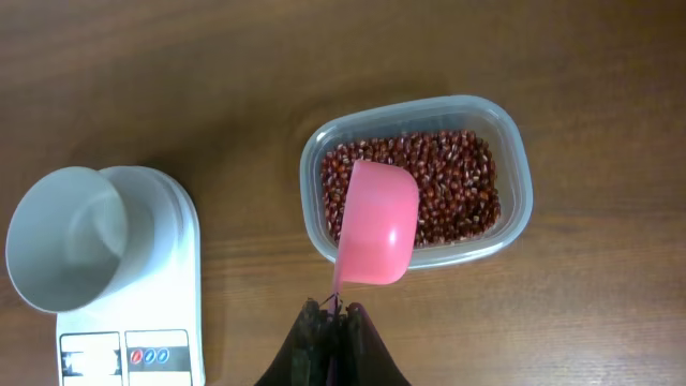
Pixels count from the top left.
How far away from the viewer does the spot at pixel (x=163, y=228) sit? Report lengths in metres. Return JSON.
=> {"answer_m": 0.323}
How far does the spot at pixel (x=407, y=360) lie from the point of view of this shot? Report lengths in metres. Return JSON.
=> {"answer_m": 0.300}
Work out which of the spot at pixel (x=140, y=174) and the spot at pixel (x=117, y=286) is closer to the camera. Return JSON.
=> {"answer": "spot at pixel (x=117, y=286)"}
Judging from the image, how far is the spot at pixel (x=163, y=228) from the spot at pixel (x=106, y=320)? Report lengths in metres. Return JSON.
=> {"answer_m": 0.111}
Checking: how far is the spot at pixel (x=64, y=32) from my camera right now? Report lengths in metres. Return JSON.
=> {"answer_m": 0.445}
When you look at this picture and think about how far things are from the camera, which would you say is nearer, the spot at pixel (x=106, y=320) or the spot at pixel (x=461, y=173)? Return JSON.
=> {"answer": "spot at pixel (x=461, y=173)"}
